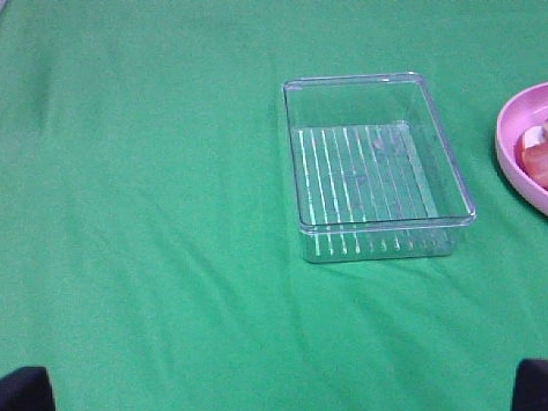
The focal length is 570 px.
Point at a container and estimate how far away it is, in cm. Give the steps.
Position in the image: (380, 190)
Edges: (294, 176), (454, 157)
Apparent size = √((454 − 294)² + (176 − 157)²) = 161 px
Real size ≈ 14.1 cm
Depth = focal length × real size ÷ apparent size = 570 × 14.1 ÷ 161 = 49.9 cm
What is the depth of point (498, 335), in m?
0.416
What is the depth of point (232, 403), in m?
0.383
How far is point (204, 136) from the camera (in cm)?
56.1
